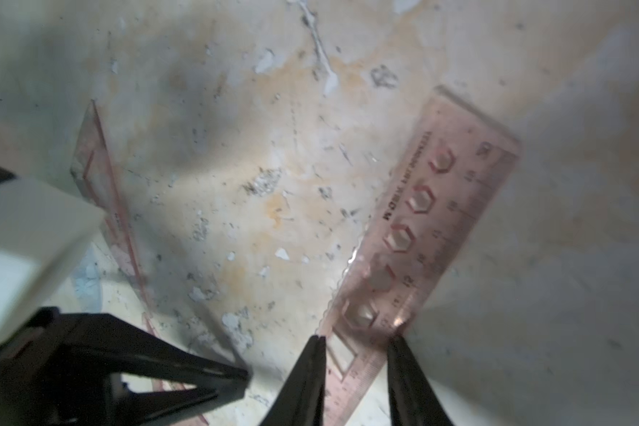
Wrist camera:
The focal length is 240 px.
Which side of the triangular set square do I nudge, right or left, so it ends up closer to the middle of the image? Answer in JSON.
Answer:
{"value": "left"}
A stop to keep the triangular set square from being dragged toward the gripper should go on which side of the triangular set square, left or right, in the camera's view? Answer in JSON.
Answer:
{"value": "right"}
